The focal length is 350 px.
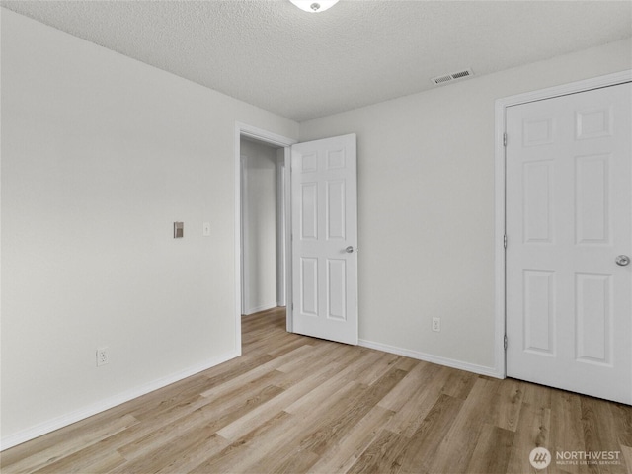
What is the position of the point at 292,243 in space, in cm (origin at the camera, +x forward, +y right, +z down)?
(389, -26, 7)

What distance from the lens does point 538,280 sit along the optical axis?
2559 mm

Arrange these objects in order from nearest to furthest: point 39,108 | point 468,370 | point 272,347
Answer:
point 39,108, point 468,370, point 272,347

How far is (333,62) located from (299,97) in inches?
28.1

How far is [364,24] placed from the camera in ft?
6.75

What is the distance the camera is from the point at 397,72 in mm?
2686

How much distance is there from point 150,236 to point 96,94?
1.00 m

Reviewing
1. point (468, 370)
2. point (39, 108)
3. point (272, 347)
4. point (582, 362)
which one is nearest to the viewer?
point (39, 108)

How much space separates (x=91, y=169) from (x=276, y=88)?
1572mm

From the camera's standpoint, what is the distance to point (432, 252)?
9.98 ft

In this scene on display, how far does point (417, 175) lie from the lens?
3.12 m

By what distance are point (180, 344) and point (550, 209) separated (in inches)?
116

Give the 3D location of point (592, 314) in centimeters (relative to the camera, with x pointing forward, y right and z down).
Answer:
(237, 187, 52)

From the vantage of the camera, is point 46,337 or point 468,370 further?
point 468,370

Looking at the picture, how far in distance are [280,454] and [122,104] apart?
2437mm

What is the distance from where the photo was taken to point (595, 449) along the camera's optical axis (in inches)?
72.2

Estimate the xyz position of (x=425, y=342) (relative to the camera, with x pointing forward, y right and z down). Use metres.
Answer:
(3.11, 0.97, 0.93)

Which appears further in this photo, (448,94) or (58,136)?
(448,94)

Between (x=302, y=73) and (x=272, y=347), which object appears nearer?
(x=302, y=73)

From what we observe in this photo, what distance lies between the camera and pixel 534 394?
7.98 feet

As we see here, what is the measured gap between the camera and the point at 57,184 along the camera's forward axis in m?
2.11

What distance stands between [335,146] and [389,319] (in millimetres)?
1778

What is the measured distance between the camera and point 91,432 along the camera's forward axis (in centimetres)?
205
